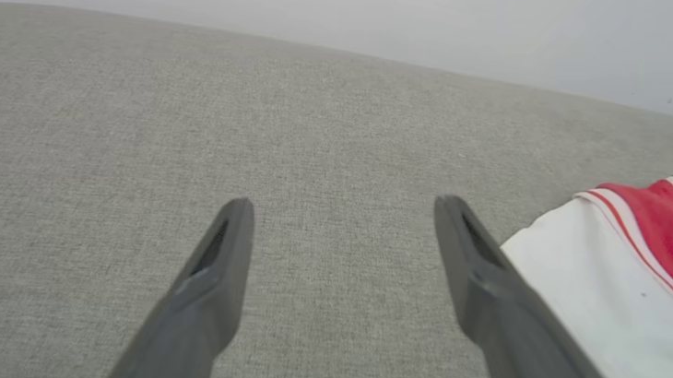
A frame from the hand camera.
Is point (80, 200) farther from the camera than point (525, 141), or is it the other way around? point (525, 141)
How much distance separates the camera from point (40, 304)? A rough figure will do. 187 mm
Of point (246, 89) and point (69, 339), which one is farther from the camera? point (246, 89)
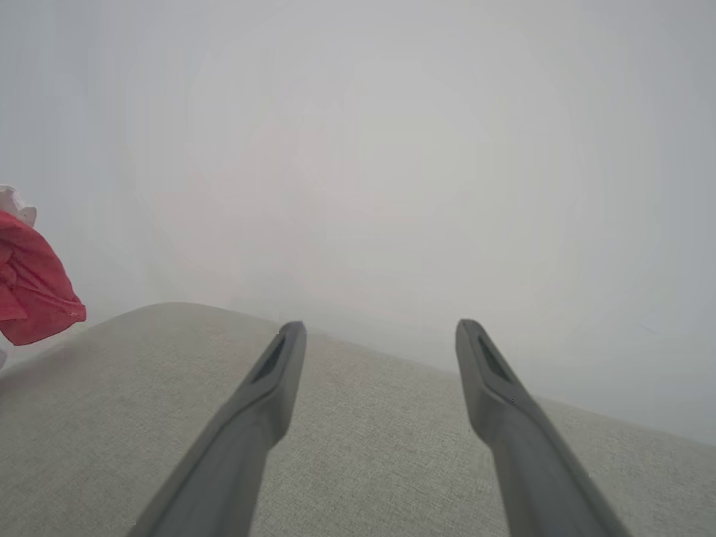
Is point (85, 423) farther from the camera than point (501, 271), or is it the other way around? point (501, 271)
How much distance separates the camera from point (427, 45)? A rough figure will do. 414 mm
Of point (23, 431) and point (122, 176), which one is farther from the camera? point (122, 176)
